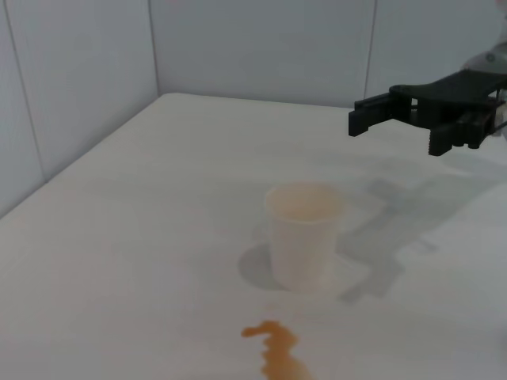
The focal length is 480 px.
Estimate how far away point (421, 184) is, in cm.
62.4
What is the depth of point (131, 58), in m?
0.81
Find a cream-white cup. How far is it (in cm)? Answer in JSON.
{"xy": [303, 210], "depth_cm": 44.3}
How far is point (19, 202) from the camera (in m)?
0.56
